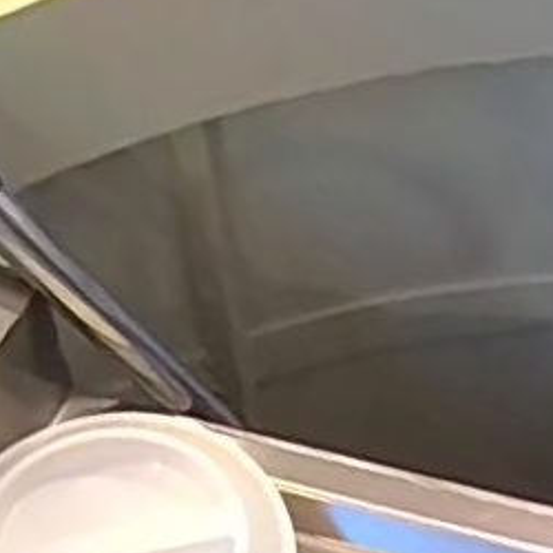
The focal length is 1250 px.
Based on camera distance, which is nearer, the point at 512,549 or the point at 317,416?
the point at 512,549

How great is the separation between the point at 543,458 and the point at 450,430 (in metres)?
0.07

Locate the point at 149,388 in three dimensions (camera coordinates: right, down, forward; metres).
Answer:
(-0.065, 0.057, 0.642)

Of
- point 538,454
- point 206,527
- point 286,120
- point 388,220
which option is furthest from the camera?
point 538,454

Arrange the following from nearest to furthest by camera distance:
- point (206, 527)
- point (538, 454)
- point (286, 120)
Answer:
1. point (206, 527)
2. point (286, 120)
3. point (538, 454)

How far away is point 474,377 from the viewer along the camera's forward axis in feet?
2.96

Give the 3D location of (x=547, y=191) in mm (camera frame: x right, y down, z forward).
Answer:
(173, -54, 799)

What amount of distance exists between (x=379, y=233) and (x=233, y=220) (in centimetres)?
10.8

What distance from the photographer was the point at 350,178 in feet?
2.59

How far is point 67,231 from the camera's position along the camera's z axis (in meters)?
0.70

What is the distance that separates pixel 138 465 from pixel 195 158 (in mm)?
215

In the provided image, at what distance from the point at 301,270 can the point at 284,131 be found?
124 millimetres

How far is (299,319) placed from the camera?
85.1cm

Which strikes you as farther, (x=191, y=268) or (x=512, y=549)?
(x=191, y=268)

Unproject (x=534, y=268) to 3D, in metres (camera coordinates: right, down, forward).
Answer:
(0.177, -0.005, 0.858)

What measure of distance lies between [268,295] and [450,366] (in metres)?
0.15

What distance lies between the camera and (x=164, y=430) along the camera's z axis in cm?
57.4

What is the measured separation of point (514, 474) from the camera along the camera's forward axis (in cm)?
92.4

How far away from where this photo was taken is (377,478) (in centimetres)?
60.7

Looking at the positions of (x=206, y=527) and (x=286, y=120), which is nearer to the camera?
(x=206, y=527)

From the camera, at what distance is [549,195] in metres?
0.80

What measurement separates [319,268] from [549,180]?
0.523ft

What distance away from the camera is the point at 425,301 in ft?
2.85
